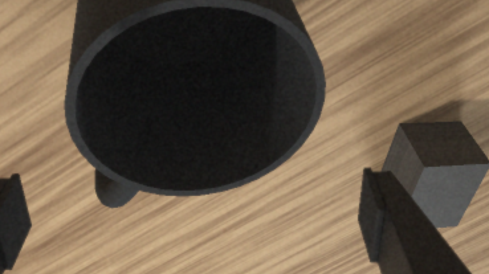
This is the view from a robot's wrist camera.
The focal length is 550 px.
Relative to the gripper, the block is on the right.
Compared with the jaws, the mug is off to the left.
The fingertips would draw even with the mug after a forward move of 12.3 centimetres.
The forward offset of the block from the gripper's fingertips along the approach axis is 12.5 centimetres.
